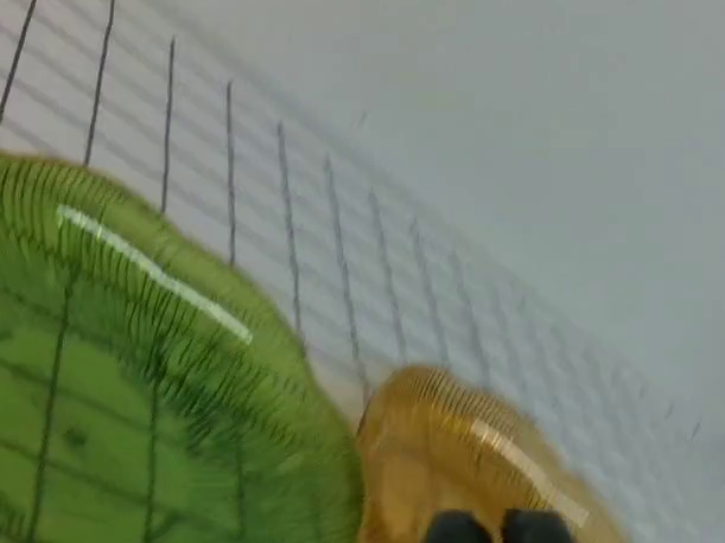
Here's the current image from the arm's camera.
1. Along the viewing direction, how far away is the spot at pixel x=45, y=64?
~0.616 m
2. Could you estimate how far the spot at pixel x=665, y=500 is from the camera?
~0.963 m
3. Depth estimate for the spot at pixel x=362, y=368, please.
~0.688 m
